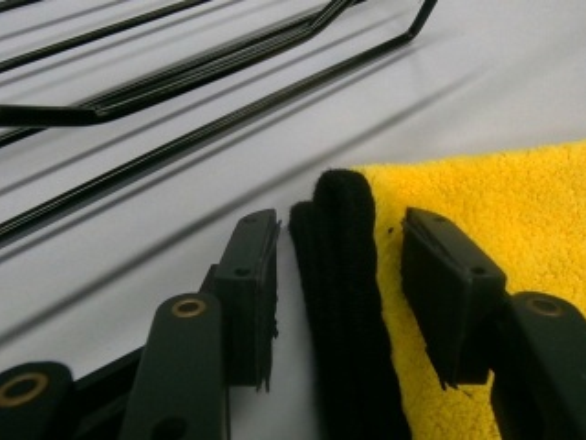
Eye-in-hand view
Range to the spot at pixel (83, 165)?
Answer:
That's 11.8 centimetres.
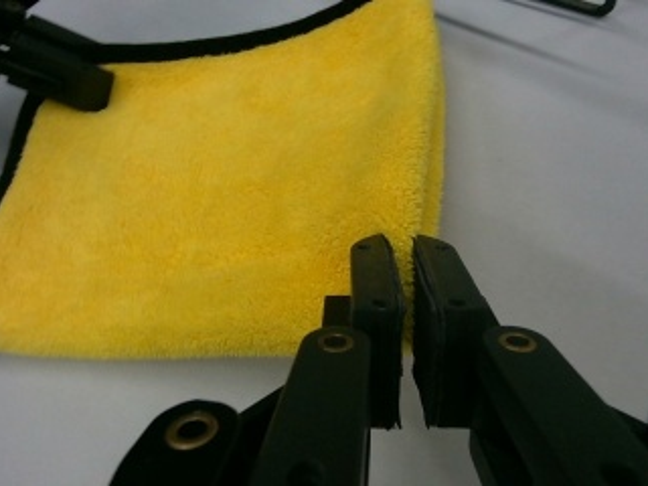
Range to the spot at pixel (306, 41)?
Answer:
That's 21.2 centimetres.
